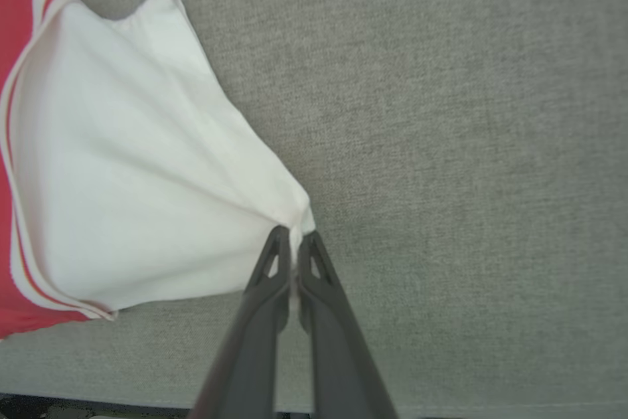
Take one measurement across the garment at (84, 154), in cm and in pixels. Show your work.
Physical size ~ 13.3 cm
Endpoints: (84, 6), (84, 319)
Apparent size = 319 - 6 = 313 px
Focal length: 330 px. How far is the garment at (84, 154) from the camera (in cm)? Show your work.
Depth = focal length * physical size / apparent size = 330 * 13.3 / 313 = 14.0 cm
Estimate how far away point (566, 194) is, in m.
0.111
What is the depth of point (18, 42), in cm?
13.1
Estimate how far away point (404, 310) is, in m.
0.127
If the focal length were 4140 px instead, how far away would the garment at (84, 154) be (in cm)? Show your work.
Depth = focal length * physical size / apparent size = 4140 * 13.3 / 313 = 175.9 cm
